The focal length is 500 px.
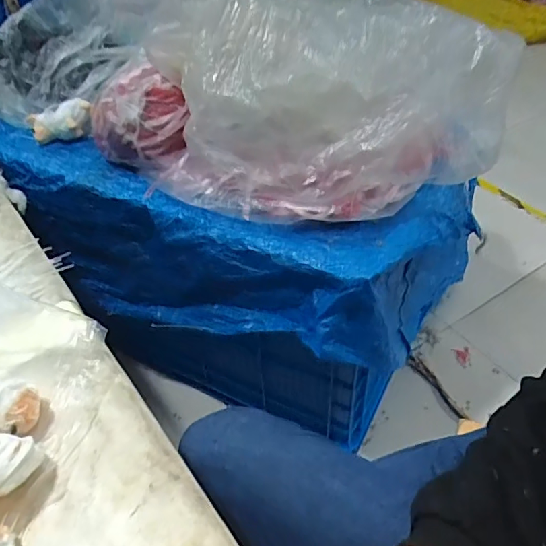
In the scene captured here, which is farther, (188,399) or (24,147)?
(188,399)

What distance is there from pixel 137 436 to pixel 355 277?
441 mm

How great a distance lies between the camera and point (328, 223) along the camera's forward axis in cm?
76.1

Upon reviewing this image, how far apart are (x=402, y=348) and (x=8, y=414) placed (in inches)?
28.62

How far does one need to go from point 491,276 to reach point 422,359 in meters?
0.418

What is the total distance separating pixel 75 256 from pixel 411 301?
67.1cm

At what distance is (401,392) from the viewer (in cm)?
113.1

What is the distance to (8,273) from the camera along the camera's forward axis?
49.1cm

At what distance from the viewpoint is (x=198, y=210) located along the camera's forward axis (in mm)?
812

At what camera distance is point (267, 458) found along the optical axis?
0.414 meters

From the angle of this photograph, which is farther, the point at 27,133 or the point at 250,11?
the point at 27,133

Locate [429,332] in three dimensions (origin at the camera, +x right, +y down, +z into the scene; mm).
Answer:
(405, 155, 1285)

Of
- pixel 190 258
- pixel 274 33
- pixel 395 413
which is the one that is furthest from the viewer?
pixel 395 413

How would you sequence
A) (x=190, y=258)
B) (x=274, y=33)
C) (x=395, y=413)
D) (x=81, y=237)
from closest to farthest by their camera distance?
(x=274, y=33), (x=190, y=258), (x=81, y=237), (x=395, y=413)

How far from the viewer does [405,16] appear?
2.439 feet

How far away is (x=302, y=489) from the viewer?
403 millimetres

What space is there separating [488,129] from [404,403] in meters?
0.631

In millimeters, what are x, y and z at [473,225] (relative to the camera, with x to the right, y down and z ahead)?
(357, -85, 873)

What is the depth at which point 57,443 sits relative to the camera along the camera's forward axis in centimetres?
35.9

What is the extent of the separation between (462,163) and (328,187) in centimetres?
21.0

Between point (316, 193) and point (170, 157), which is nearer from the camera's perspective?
point (316, 193)

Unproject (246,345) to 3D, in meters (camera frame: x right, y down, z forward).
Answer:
(-0.053, 0.142, 0.993)

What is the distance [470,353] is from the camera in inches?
47.89
